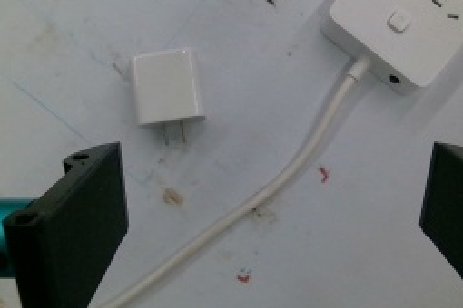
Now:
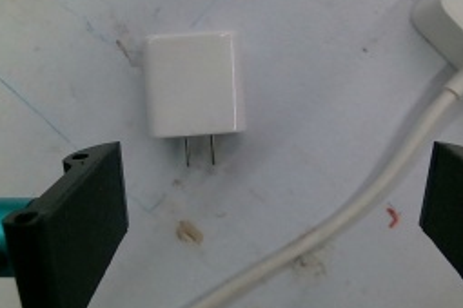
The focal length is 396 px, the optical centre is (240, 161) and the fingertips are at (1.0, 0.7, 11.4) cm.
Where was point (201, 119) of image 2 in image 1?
[172, 110]
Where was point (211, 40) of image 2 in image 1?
[176, 55]
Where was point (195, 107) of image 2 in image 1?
[167, 103]
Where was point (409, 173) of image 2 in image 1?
[332, 139]
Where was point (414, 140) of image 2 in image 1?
[328, 114]
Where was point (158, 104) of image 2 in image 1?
[142, 103]
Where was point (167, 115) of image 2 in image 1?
[149, 110]
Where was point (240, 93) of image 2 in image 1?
[198, 90]
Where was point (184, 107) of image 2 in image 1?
[160, 103]
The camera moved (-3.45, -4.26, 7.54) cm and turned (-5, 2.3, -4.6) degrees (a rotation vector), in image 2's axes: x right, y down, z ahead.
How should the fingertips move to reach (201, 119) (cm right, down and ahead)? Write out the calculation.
Same point in image 1: (172, 110)
Lens distortion: small
Corrected for the turn = (172, 110) rotated by (5, -2.3, 4.6) degrees = (160, 68)
Parallax in y = 68 - 119 = -51 px
Pixels from centre = 68 - 161 = -93 px
Depth = (focal length * move down - pixels from centre * move ahead) / parallax = (396 * (-4.26) - (-93) * 7.54) / (-51) = (-1686.96 - (-701.22)) / (-51) = -985.74 / (-51) = 19.3 cm
Right of the camera = (x - centre x) * depth / focal length = (201 - 240) * 19.3 / 396 = -1.9 cm
Down from the camera = (y - centre y) * depth / focal length = (119 - 161) * 19.3 / 396 = -2.0 cm
From the fingertips = (right, down, depth) - fingertips = (-1.9, -2.0, 19.3) - (1.0, 0.7, 11.4) = (-2.9, -2.7, 7.9) cm
Between the fingers? no
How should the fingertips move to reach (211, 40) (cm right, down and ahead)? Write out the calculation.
Same point in image 1: (176, 55)
Lens distortion: small
Corrected for the turn = (176, 55) rotated by (5, -2.3, 4.6) degrees = (168, 10)
Parallax in x = 168 - 211 = -43 px
Pixels from centre = 168 - 240 = -72 px
Depth = (focal length * move right - pixels from centre * move ahead) / parallax = (396 * (-3.45) - (-72) * 7.54) / (-43) = (-1366.2 - (-542.88)) / (-43) = -823.32 / (-43) = 19.1 cm
Right of the camera = (x - centre x) * depth / focal length = (211 - 240) * 19.1 / 396 = -1.4 cm
Down from the camera = (y - centre y) * depth / focal length = (40 - 161) * 19.1 / 396 = -5.8 cm
From the fingertips = (right, down, depth) - fingertips = (-1.4, -5.8, 19.1) - (1.0, 0.7, 11.4) = (-2.4, -6.5, 7.7) cm
Between the fingers? no
